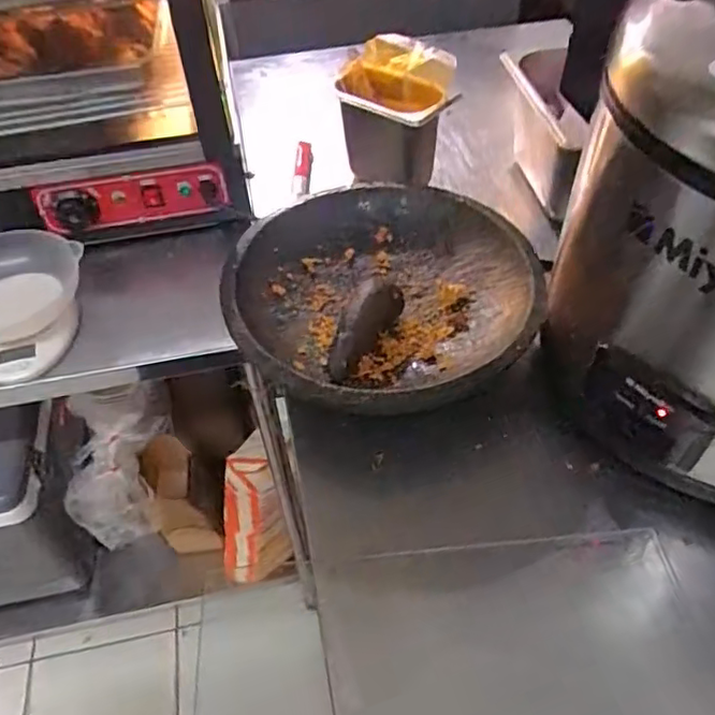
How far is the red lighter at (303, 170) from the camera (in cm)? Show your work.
Opposite edges: (306, 141), (299, 199)
Actual span ≈ 9.0 cm
Apparent span = √((306 − 299)² + (199 − 141)²) = 58 px
Focal length ≈ 640 px
Distance from the camera = focal length × actual span / apparent span = 640 × 9.0 / 58 = 99.3 cm
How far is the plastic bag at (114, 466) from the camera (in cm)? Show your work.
Opposite edges: (120, 386), (114, 549)
Actual span ≈ 27.7 cm
Apparent span = √((120 − 114)² + (549 − 386)²) = 163 px
Distance from the camera = focal length × actual span / apparent span = 640 × 27.7 / 163 = 108.8 cm
